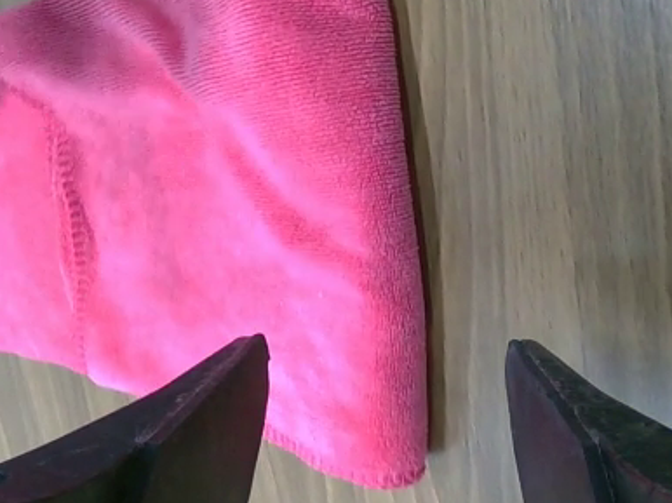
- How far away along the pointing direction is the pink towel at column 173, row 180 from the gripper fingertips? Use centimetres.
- 9.4cm.
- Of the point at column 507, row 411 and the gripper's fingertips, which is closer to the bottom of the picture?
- The point at column 507, row 411.
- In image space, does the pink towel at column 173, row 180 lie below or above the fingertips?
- Above.
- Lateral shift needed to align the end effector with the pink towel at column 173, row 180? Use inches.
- Left: 3.0in.
